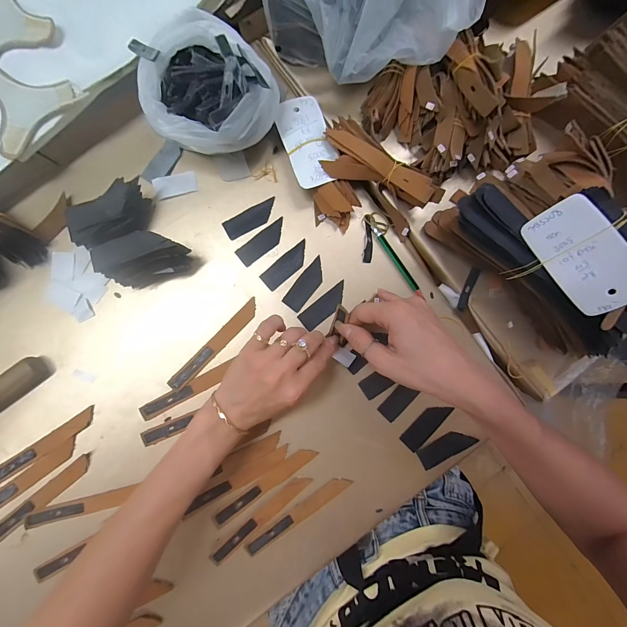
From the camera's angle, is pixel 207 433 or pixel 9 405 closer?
pixel 207 433

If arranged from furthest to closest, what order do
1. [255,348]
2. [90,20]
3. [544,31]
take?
[544,31] → [90,20] → [255,348]

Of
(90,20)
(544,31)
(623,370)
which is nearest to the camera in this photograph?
(90,20)

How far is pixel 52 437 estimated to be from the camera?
313 millimetres

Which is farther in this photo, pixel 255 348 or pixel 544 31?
pixel 544 31

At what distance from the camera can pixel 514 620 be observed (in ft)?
0.644

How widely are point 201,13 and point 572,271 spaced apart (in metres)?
0.413

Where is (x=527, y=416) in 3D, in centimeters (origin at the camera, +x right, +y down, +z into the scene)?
(17.6, 8.5, 24.7)

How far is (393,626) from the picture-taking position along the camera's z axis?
0.217m

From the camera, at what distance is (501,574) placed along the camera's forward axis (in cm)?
32.8

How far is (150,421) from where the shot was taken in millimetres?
318

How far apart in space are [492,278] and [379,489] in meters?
0.265

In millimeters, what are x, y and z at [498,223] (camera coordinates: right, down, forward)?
(176, -86, 286)

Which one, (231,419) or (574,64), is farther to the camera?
(574,64)

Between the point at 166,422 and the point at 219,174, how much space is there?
0.281 meters

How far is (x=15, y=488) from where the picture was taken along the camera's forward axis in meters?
0.307

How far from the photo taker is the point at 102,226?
30.0 cm

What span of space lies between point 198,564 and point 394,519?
0.227 m

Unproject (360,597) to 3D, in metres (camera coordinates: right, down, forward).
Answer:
(0.048, 0.292, 0.308)

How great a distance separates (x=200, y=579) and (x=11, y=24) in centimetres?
58.6

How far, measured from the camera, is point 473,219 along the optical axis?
0.297 m

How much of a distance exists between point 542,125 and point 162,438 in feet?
1.819

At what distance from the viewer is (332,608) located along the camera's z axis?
1.051ft
